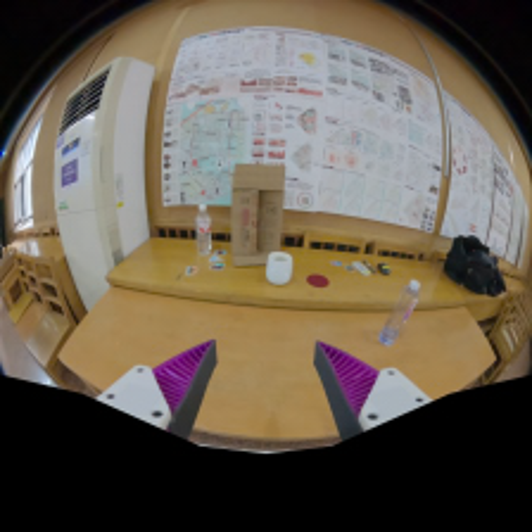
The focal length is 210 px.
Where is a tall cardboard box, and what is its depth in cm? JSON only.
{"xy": [257, 203], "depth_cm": 82.1}
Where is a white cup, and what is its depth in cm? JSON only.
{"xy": [279, 264], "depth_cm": 70.4}
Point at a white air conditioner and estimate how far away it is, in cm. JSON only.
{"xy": [100, 195], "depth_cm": 60.9}
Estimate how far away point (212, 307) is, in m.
0.692
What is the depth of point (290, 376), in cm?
47.4
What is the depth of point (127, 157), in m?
0.708
